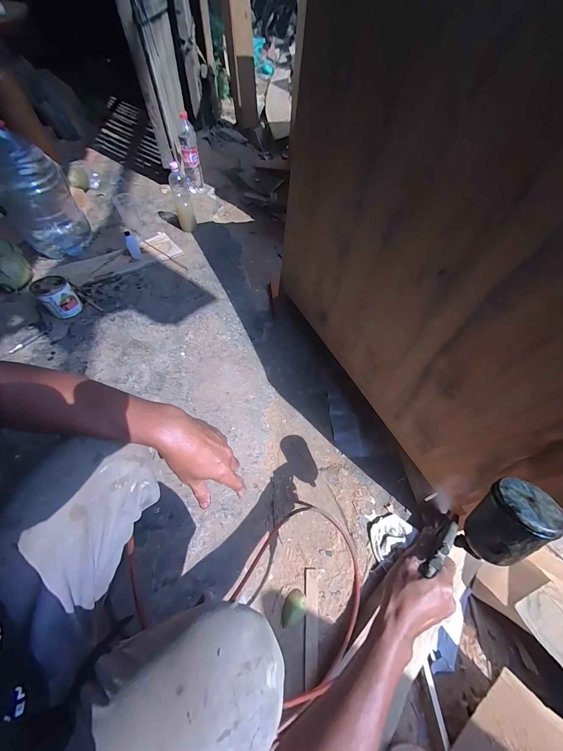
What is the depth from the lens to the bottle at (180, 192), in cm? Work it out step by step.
Edge pixels: (172, 161), (190, 232)
True size across the view ~ 32.9 cm
Size in pixels = sqrt((190 - 172)**2 + (232 - 161)**2) = 73 px
Focal length ~ 280 px
Distance = focal length * true size / size in pixels = 280 * 32.9 / 73 = 126.2 cm
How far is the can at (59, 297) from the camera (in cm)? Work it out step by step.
Edge pixels: (41, 278), (76, 316)
True size across the view ~ 18.3 cm
Size in pixels = sqrt((76 - 41)**2 + (316 - 278)**2) = 52 px
Distance = focal length * true size / size in pixels = 280 * 18.3 / 52 = 98.5 cm
